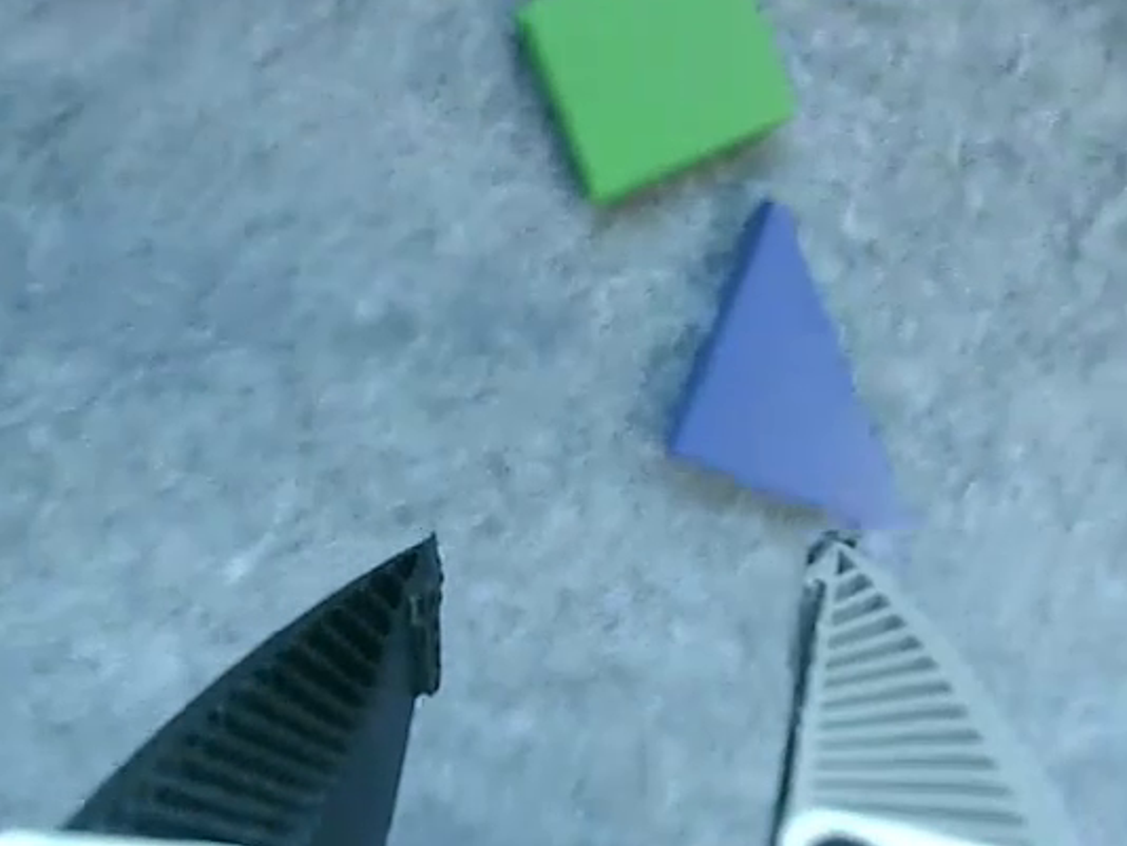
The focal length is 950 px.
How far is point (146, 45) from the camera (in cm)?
16.9
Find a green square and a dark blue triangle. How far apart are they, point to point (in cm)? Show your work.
Green square: at (653, 55), depth ≈ 15.4 cm
Dark blue triangle: at (777, 374), depth ≈ 16.3 cm
Gap across the image ≈ 5.6 cm
Depth gap = 16.3 - 15.4 = 0.9 cm
Total distance = √(gap across the image² + depth gap²) = √(5.6² + 0.9²) = 5.7 cm
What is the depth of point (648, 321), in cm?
17.2
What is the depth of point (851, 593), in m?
0.108
